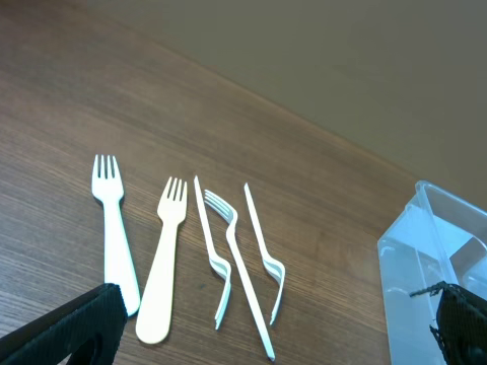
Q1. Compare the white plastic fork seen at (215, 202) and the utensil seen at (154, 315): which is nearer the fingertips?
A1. utensil

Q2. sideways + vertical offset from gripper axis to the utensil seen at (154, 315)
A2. left: 9.1 cm / down: 11.6 cm

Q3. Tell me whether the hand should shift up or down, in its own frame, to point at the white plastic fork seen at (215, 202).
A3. down

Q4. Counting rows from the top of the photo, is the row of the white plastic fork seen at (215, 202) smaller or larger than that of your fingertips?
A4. smaller

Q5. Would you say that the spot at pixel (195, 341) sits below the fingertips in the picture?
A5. yes

